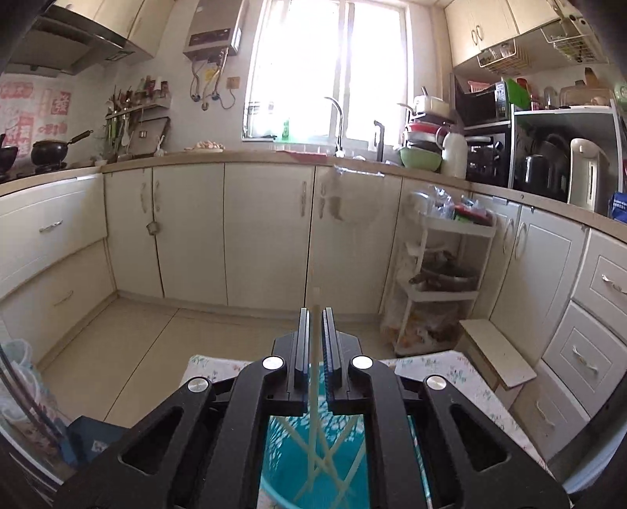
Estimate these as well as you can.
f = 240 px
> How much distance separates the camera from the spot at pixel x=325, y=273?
106.3 cm from the camera.
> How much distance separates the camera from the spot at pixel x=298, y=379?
7.6 cm from the camera.
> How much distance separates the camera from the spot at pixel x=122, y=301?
108.3 cm from the camera.
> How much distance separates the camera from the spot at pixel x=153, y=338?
88.8 cm from the camera.
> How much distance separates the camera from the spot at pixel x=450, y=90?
94.1 cm from the camera.
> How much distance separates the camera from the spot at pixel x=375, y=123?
121.3 cm from the camera.
